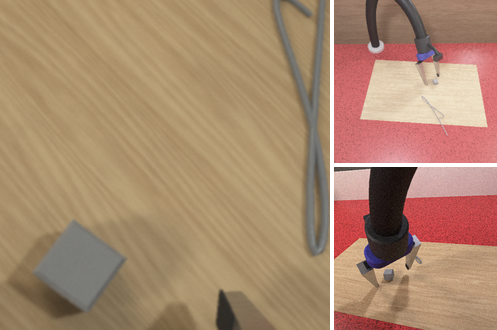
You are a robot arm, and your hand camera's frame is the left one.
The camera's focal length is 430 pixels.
<question>Of point [75, 210] and the cube at [79, 266], which one is farther from the camera? Format: JSON</question>
<answer>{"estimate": "point [75, 210]"}</answer>
<question>For this image, determine the depth of point [162, 297]. Give it in centimetres. Format: JSON</question>
<answer>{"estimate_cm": 15.3}</answer>
<question>What's the range from the camera to point [114, 188] (centimetres)? Format: JSON</question>
<answer>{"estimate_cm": 16.2}</answer>
<question>Report the depth value at point [145, 204]. Give it in centimetres. Format: JSON</question>
<answer>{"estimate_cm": 16.3}</answer>
<question>Are the camera and point [296, 288] separated by more than 40 centimetres? Format: JSON</question>
<answer>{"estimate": false}</answer>
<question>Estimate the true distance between the cube at [79, 266] and point [17, 62]. Give it in centimetres. Format: JSON</question>
<answer>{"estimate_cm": 9.2}</answer>
<question>How far away does point [34, 27] sit from the point where this was shot (centimetres)? Format: JSON</question>
<answer>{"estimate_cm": 17.7}</answer>
<question>How far is point [17, 62] from me, looking through this camera (centimetres)? Format: JSON</question>
<answer>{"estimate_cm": 16.9}</answer>
